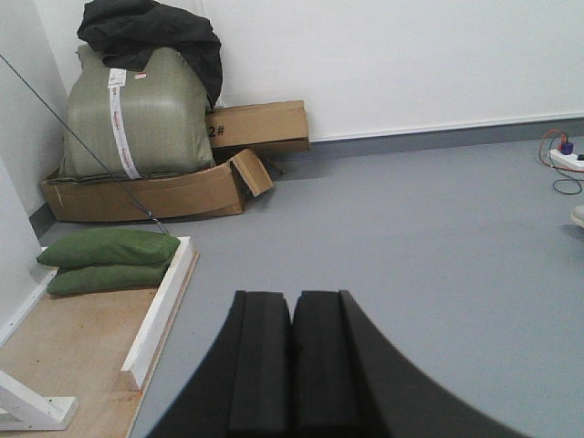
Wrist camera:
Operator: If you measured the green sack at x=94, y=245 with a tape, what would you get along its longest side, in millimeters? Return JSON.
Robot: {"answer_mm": 458}
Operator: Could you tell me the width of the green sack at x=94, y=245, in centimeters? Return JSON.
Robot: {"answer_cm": 13.6}
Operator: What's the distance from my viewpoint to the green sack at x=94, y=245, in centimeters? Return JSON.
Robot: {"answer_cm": 158.7}
